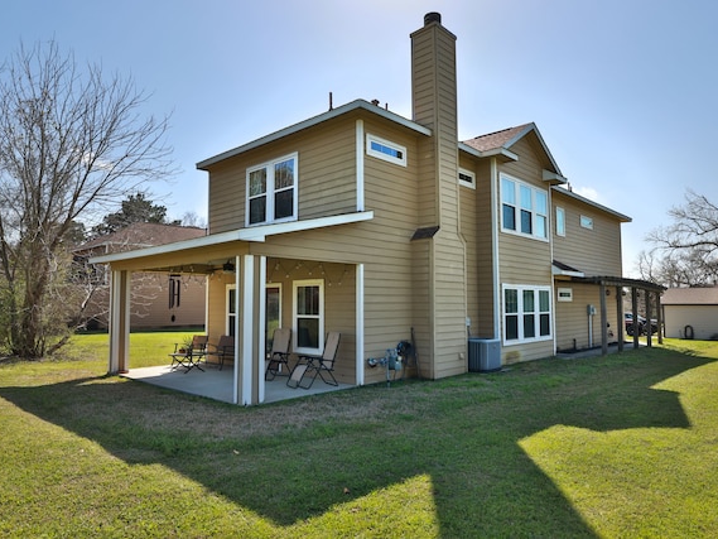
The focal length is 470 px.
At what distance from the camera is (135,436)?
17.2ft

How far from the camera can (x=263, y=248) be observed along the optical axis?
6763 mm

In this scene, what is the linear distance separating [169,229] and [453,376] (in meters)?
21.6

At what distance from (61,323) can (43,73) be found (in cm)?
689

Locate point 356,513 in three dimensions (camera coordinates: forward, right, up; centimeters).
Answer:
(332, -2, -172)

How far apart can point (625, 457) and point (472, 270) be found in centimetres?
694

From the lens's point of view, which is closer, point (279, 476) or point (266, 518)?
point (266, 518)

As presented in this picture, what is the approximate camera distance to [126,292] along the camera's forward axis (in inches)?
404

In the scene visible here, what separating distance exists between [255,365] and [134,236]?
16777 mm

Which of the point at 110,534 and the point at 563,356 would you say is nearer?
the point at 110,534

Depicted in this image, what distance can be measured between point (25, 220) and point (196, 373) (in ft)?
23.8

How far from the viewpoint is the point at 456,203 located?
9.81 meters

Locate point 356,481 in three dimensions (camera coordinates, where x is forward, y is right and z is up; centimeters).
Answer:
(388, -2, -175)

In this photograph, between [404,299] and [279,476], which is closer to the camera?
[279,476]

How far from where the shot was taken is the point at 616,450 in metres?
4.71

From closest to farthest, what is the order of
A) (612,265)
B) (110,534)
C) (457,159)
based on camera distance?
(110,534) < (457,159) < (612,265)

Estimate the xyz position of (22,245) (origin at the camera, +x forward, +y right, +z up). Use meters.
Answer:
(12.94, -9.19, 0.66)

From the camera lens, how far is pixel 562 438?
5.11 m

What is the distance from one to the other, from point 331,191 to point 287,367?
12.3 feet

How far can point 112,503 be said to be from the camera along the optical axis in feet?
11.5

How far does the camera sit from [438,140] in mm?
9449

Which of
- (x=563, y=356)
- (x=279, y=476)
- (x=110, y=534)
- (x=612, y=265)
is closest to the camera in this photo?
(x=110, y=534)

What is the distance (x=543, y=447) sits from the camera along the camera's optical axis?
479cm
